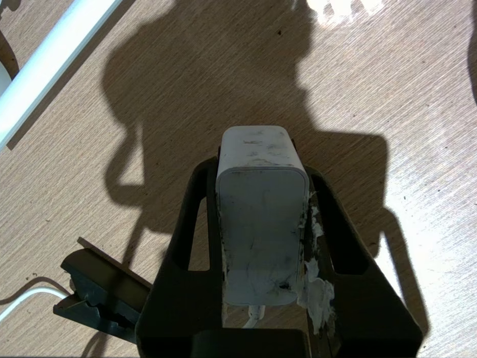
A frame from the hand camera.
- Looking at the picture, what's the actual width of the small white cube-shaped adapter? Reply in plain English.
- Looks like 2.8 cm.
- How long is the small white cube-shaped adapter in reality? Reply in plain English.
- It measures roughly 6.6 cm.
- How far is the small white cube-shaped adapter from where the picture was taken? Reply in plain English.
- It's about 10.1 cm away.
